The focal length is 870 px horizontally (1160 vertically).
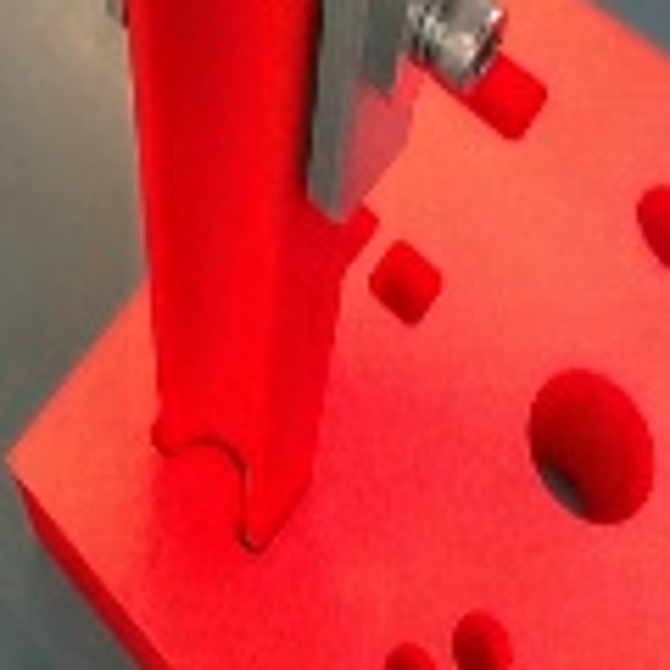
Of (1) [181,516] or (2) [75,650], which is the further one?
(2) [75,650]

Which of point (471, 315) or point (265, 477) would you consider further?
point (471, 315)

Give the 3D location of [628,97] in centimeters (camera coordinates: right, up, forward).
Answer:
(9.7, 6.0, 30.6)

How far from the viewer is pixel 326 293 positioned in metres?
0.173

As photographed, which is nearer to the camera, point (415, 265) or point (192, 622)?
point (192, 622)

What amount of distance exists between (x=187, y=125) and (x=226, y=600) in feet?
0.358

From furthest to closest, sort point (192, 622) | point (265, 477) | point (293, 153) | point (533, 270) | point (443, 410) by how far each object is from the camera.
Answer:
point (533, 270)
point (443, 410)
point (192, 622)
point (265, 477)
point (293, 153)

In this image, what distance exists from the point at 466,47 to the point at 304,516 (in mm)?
149

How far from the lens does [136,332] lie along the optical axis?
0.828ft

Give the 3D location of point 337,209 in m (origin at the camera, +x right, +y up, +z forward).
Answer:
(0.000, 0.014, 0.130)

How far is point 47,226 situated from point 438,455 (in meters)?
0.162

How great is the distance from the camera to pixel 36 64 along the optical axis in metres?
0.344

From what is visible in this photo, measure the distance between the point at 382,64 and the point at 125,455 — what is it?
0.497 feet

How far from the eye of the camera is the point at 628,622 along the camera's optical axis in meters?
0.240

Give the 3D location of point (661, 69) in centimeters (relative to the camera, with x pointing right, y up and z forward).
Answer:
(11.0, 6.9, 31.1)

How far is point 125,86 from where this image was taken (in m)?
0.346

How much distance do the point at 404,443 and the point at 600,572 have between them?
55 mm

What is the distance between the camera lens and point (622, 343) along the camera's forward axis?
27.0 cm

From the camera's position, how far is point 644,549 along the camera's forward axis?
0.248 metres

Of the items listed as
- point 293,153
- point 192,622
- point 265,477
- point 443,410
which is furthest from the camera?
point 443,410

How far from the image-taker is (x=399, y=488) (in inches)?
9.65

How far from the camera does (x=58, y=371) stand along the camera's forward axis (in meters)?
0.297
